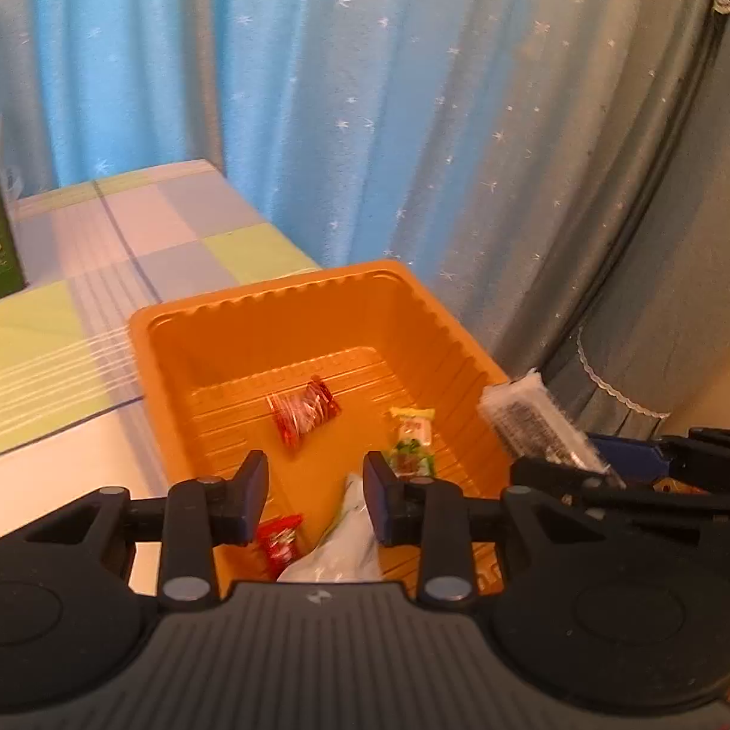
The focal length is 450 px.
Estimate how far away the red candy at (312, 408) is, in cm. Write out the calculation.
Actual size: about 4.7 cm
Edges: (276, 425), (334, 399)
Size in pixels = sqrt((334 - 276)^2 + (425 - 399)^2) = 64 px
Depth = focal length * actual size / size in pixels = 450 * 4.7 / 64 = 33.0 cm
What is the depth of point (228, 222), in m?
0.492
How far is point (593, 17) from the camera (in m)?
0.553
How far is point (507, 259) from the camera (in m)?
0.969
